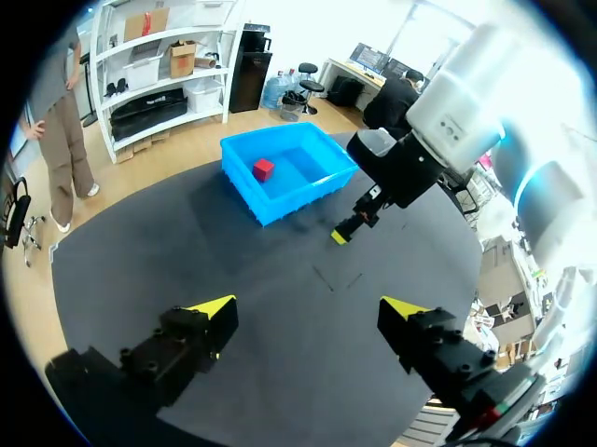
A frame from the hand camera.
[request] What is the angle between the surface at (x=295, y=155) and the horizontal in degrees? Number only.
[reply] 3
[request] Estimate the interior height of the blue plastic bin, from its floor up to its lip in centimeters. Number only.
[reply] 6.8
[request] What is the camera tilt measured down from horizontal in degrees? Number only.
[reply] 54
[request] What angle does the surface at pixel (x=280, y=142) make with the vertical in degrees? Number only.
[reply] 5
